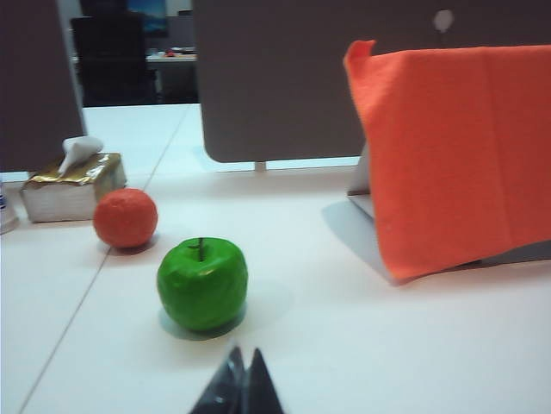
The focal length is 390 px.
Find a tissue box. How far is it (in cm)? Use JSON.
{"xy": [73, 185], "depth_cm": 53.6}
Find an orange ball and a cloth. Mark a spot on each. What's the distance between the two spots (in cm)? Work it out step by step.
Orange ball: at (125, 218), depth ~ 44.8 cm
Cloth: at (456, 154), depth ~ 41.0 cm
Offset in the image plane ~ 36.8 cm
Depth offset = 44.8 - 41.0 = 3.8 cm
Distance = sqrt(offset in the image plane**2 + depth offset**2) = sqrt(36.8**2 + 3.8**2) = 37.0 cm
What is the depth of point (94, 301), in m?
0.393
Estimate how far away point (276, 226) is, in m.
0.536
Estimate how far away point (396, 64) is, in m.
0.397
